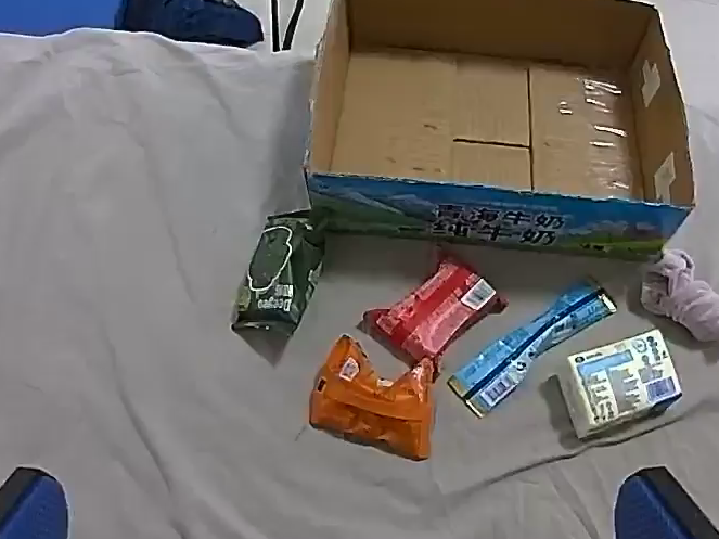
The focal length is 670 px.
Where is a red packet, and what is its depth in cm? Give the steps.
Position in the image: (432, 307)
Opposite edges: (387, 346), (481, 277)
Size in pixels = sqrt((481 - 387)^2 + (346 - 277)^2) = 117 px
Actual size: about 10.3 cm
Depth = focal length * actual size / size in pixels = 670 * 10.3 / 117 = 59.0 cm
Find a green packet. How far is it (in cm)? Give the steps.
Position in the image: (275, 278)
Opposite edges: (262, 329), (303, 210)
Size in pixels = sqrt((303 - 262)^2 + (329 - 210)^2) = 126 px
Actual size: about 11.1 cm
Depth = focal length * actual size / size in pixels = 670 * 11.1 / 126 = 59.0 cm
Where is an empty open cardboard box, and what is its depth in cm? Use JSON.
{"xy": [649, 80], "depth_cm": 61.9}
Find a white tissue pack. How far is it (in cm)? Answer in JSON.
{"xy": [623, 383], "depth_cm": 50.5}
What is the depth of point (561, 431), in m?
0.532
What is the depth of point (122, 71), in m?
0.730
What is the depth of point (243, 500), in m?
0.518
